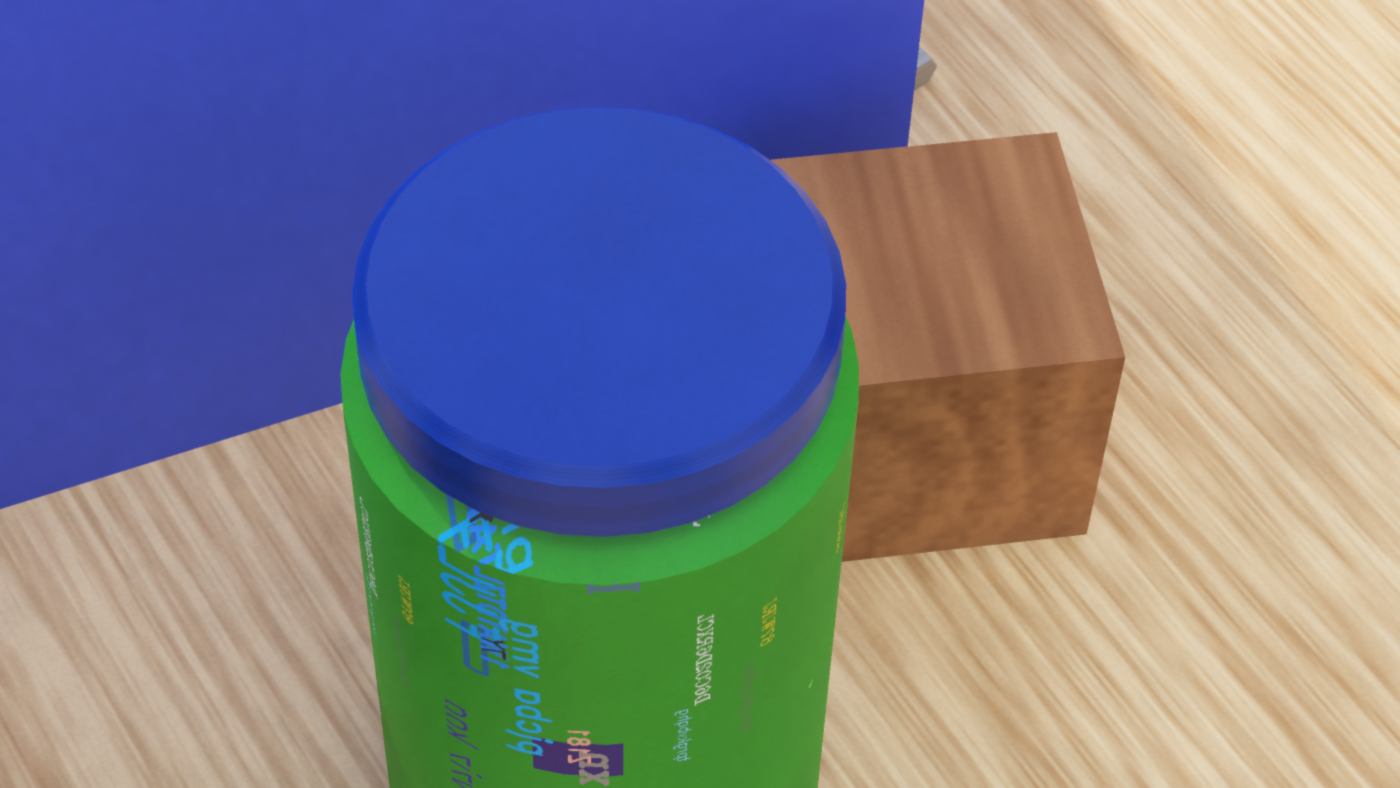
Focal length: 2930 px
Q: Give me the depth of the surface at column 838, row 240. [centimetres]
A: 52.7cm
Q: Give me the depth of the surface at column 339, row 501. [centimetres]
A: 55.5cm
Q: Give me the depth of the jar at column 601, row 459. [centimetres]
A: 37.7cm
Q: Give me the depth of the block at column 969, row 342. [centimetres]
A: 51.3cm
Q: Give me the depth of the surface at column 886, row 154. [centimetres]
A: 54.0cm
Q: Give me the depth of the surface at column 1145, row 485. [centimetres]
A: 56.2cm
